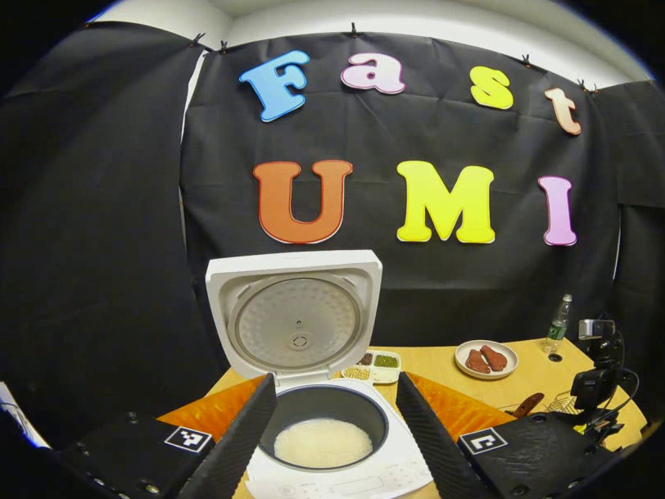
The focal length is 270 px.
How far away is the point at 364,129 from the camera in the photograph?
744mm

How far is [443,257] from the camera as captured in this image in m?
0.767

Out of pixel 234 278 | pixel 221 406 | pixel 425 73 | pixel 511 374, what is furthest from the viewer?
pixel 425 73

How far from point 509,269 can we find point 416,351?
1.464ft

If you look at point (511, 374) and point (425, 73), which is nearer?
point (511, 374)

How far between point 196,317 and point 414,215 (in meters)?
0.830

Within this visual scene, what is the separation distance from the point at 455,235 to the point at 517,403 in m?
0.585

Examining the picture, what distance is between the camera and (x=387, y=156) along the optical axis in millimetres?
752

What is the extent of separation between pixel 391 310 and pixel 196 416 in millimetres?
756

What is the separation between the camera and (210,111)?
0.735 metres

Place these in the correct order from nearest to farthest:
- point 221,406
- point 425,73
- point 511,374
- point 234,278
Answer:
1. point 221,406
2. point 234,278
3. point 511,374
4. point 425,73

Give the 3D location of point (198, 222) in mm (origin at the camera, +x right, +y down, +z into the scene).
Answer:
(-447, -108, 790)

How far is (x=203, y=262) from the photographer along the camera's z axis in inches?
32.17

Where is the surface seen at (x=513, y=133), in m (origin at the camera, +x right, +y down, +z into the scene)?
(0.635, -0.490, 0.687)

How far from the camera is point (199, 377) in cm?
76.6

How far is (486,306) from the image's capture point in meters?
0.758

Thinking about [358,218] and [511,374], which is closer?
[511,374]

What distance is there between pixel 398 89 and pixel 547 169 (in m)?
0.623

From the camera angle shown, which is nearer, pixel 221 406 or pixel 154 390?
pixel 221 406

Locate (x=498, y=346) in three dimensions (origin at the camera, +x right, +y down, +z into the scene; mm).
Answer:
(497, 323, 619)

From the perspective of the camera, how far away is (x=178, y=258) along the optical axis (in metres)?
0.760

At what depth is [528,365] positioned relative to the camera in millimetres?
511

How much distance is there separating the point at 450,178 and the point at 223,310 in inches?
29.75
